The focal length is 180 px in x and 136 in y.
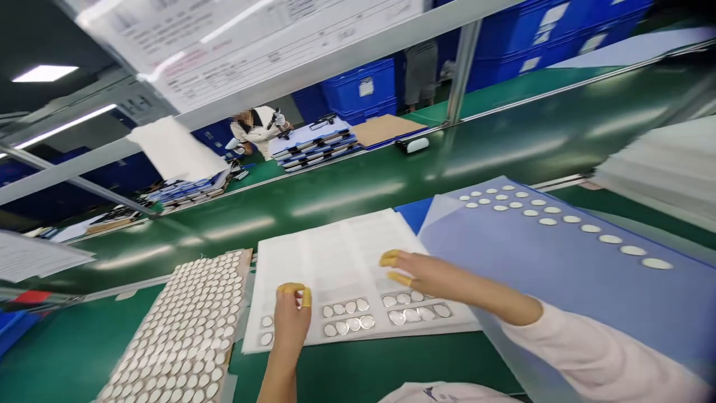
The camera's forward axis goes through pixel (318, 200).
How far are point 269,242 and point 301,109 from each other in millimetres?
4096

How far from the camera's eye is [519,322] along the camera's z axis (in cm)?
20.3

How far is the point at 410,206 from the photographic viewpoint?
60.1 centimetres

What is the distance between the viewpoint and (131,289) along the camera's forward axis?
737 mm

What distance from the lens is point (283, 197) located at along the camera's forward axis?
1451 millimetres

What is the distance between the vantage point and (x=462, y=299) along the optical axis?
0.757ft

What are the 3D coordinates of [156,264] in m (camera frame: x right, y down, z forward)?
(-1.121, 0.586, 1.218)

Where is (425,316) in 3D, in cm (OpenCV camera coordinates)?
(21.8, 31.1, 35.5)

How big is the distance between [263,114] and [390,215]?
1239 mm

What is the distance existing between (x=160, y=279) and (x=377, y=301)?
0.865 m

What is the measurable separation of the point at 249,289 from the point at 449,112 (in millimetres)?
1351

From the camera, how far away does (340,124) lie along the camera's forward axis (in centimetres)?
101.7

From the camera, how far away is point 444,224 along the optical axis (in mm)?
472

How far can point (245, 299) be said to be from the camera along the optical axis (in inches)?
20.92

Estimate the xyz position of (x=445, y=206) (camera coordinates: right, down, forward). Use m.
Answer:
(0.373, 0.025, 0.515)

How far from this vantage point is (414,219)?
0.540m
